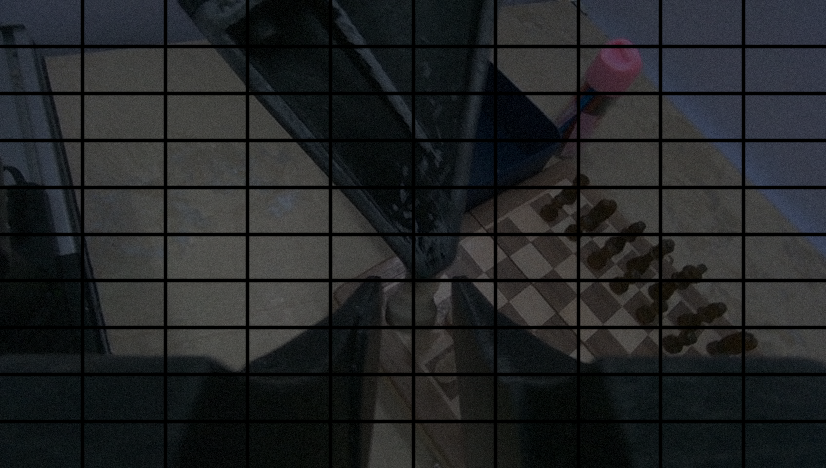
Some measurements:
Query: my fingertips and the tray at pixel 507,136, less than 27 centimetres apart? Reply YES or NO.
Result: NO
